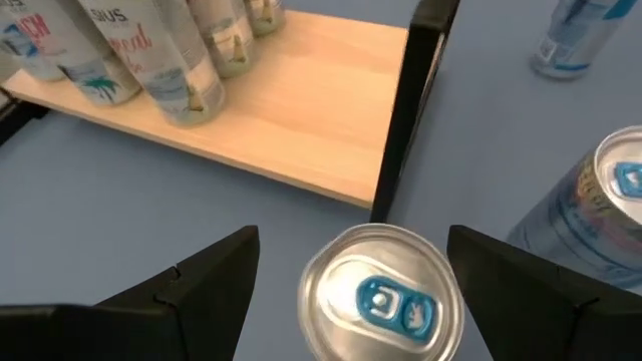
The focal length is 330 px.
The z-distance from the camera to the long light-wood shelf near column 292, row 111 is 29.1 cm.
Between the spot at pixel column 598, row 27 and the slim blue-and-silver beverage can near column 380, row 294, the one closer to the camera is the slim blue-and-silver beverage can near column 380, row 294.
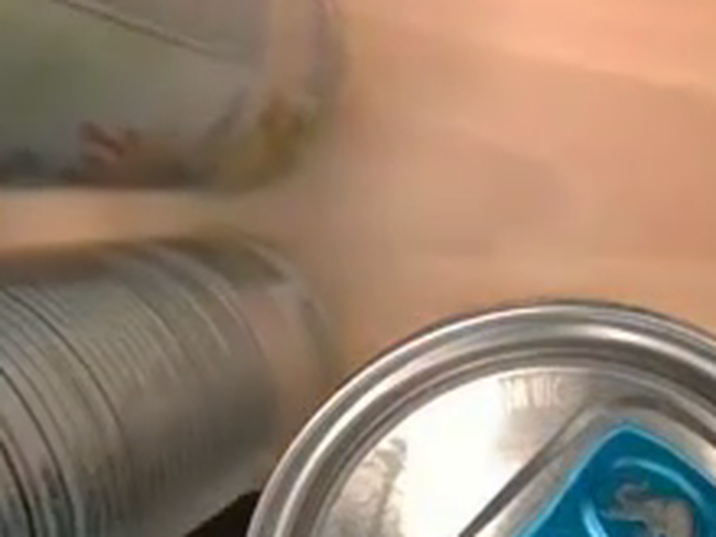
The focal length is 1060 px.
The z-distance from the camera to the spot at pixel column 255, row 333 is 17.5 cm.
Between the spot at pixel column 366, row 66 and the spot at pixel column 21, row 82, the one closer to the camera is the spot at pixel column 21, row 82.
